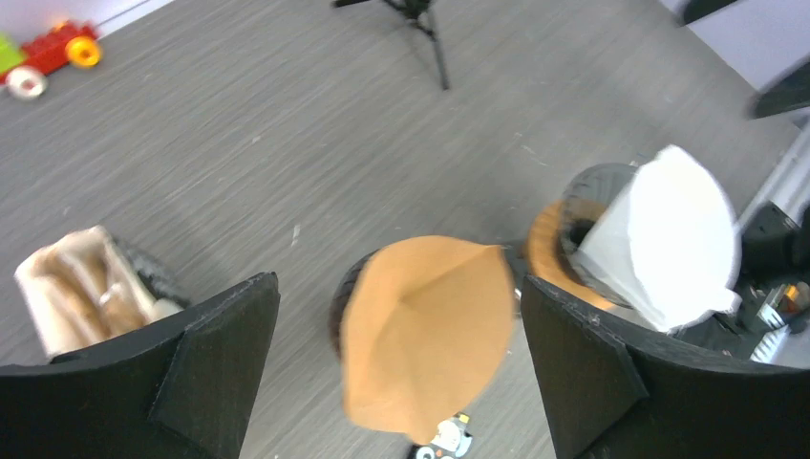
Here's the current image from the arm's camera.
Question: Check whether the width of the white filter at (659, 249) is under 4 centimetres. Return JSON.
Answer: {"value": false}

Question: Distance of the white filter at (659, 249) from the lens? (in cm) Return JSON.
Answer: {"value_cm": 26.2}

